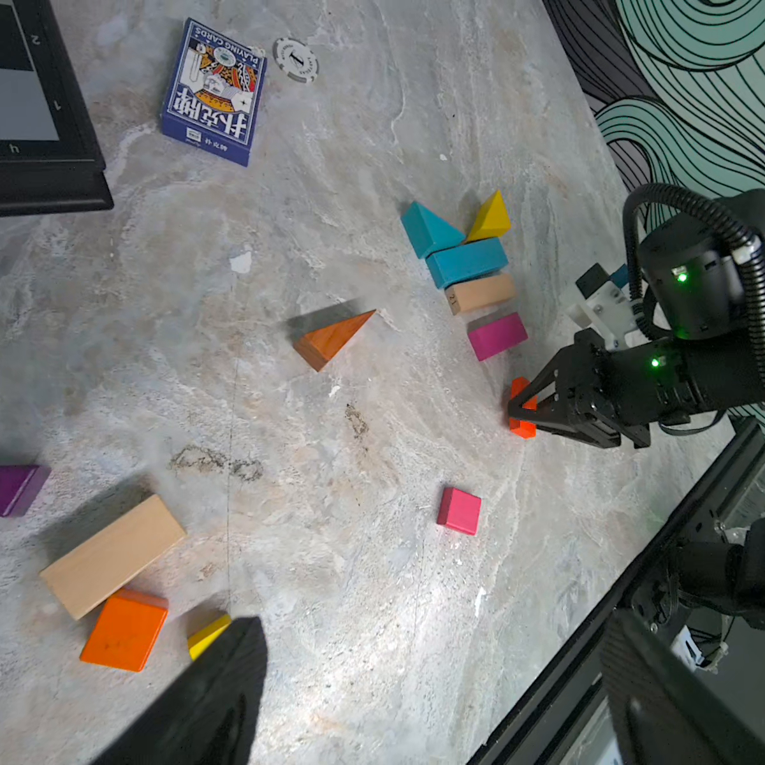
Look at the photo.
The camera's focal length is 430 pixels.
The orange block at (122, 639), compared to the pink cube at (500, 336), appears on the left side in the image.
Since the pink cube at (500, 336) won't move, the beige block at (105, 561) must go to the right in the image to meet it.
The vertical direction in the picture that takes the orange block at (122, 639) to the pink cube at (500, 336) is up.
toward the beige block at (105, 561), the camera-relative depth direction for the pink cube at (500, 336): closer
